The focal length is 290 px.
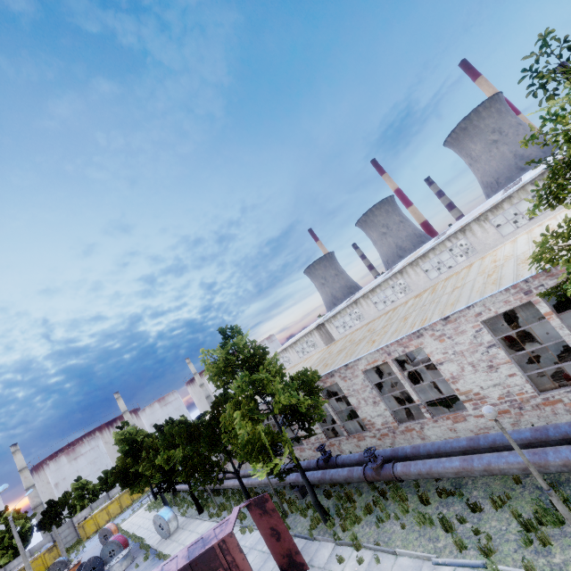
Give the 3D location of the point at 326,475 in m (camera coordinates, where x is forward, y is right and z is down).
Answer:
(14.09, 2.05, 9.40)

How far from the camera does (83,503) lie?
5384cm

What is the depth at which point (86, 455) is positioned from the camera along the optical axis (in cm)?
7744

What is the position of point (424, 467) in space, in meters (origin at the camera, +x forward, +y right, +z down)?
(10.26, 4.98, 6.52)

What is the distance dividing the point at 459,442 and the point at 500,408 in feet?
7.93

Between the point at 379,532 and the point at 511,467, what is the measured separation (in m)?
5.41

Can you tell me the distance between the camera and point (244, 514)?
59.5 ft

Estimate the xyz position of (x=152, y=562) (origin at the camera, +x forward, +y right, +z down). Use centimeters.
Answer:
(2091, -977, 2029)

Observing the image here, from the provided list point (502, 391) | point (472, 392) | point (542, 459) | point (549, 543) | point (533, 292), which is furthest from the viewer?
point (472, 392)

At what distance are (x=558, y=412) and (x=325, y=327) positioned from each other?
1537 inches

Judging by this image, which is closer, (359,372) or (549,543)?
(549,543)

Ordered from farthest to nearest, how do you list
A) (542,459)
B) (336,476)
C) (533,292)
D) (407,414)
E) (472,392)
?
(407,414) > (336,476) > (472,392) > (533,292) > (542,459)

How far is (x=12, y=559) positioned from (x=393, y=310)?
7205 centimetres

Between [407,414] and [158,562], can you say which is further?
[158,562]

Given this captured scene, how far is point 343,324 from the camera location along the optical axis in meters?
42.9

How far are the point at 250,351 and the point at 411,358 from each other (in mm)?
19060

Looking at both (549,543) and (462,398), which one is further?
(462,398)

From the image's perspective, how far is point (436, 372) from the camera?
2083 cm

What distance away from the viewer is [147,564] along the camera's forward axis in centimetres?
2111

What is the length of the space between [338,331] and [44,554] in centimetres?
5448

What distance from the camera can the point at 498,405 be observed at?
1110 centimetres

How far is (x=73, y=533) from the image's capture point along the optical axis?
49.3m

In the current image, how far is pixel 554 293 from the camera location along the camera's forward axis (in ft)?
21.0
